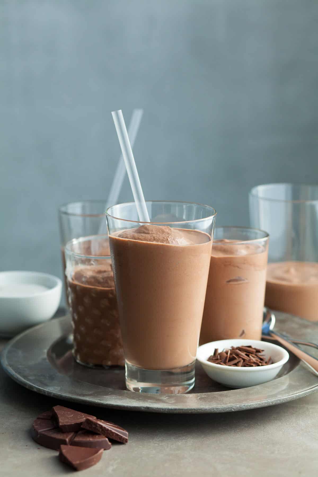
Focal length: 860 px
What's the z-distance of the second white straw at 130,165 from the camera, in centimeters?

About 65.4 centimeters

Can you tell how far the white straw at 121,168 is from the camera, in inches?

About 32.6 inches

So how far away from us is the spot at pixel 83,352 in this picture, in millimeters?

About 709 millimeters

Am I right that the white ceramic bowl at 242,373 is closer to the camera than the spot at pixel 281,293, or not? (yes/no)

Yes

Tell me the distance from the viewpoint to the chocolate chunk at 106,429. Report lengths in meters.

About 0.572 meters

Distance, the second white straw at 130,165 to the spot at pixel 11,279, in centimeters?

About 25.9 centimeters

